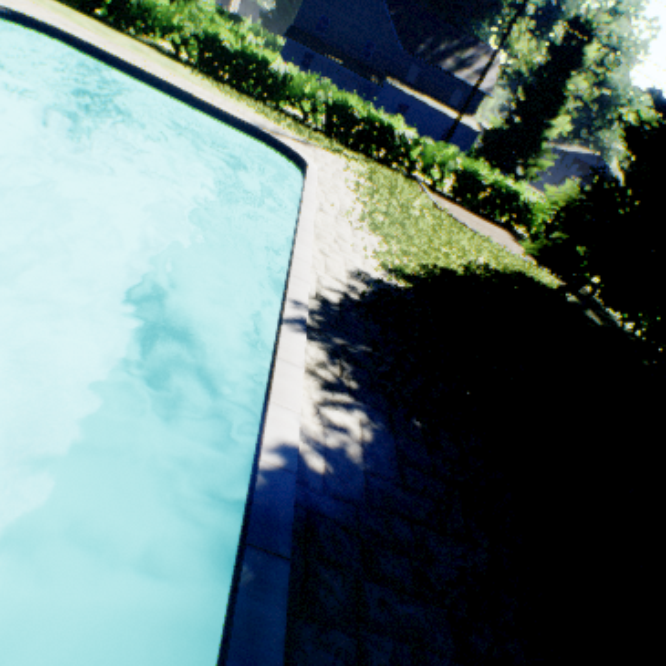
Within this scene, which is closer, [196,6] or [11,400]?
[11,400]

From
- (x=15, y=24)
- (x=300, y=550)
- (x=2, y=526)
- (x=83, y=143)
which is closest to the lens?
(x=300, y=550)

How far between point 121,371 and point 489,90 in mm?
59419

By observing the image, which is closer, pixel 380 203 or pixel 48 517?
pixel 48 517

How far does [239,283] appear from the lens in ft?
46.8

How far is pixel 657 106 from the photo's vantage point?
15330 millimetres

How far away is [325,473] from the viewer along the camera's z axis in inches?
187

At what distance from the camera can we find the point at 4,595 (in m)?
4.86

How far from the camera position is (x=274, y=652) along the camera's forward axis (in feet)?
10.3

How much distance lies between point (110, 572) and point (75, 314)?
5.00m

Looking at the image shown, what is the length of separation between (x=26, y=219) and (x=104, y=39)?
36.0 feet

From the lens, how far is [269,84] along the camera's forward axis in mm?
24703

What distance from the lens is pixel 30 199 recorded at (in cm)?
1260

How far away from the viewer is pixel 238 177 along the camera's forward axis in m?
18.9

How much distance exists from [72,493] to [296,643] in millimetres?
3843

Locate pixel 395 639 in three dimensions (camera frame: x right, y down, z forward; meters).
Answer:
(0.37, 1.88, 3.65)

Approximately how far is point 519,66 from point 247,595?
232 ft

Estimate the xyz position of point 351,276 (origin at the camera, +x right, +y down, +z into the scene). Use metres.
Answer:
(0.28, -0.94, 9.59)

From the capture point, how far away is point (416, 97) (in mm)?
54306

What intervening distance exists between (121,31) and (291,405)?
77.2ft

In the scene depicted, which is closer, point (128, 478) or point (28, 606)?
point (28, 606)

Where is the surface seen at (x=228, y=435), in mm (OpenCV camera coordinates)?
(-1336, 1288, 7402)

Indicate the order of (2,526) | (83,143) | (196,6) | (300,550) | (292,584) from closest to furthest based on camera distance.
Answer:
(292,584)
(300,550)
(2,526)
(83,143)
(196,6)
